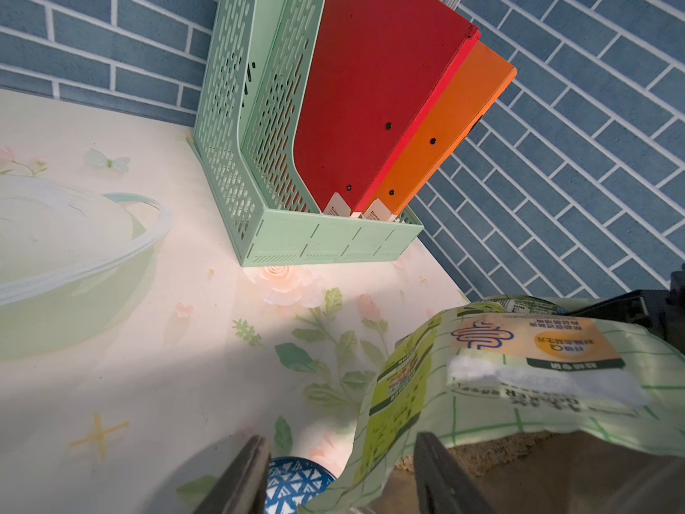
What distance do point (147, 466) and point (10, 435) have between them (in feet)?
0.280

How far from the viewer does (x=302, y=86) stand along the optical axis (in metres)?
0.406

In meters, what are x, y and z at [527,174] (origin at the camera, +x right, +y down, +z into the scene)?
(0.391, -0.160, 0.619)

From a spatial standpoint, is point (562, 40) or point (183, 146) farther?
point (562, 40)

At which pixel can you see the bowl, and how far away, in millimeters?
[296, 485], 196 millimeters

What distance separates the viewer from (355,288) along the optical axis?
46.3 cm

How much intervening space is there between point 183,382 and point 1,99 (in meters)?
0.390

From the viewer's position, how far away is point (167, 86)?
1.602 ft

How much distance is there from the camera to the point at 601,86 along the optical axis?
1.750ft

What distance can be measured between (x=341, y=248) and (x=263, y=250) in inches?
5.23

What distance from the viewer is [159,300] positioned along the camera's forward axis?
0.289 metres

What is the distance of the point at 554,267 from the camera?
60.1 centimetres

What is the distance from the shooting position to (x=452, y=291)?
2.130 ft

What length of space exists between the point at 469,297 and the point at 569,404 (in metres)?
0.659

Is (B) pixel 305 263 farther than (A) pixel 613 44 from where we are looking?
No

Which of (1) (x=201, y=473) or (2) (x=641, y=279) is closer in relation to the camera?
(1) (x=201, y=473)

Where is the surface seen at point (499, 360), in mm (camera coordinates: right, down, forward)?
(77, 48, 139)

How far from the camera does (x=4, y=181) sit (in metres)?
0.287
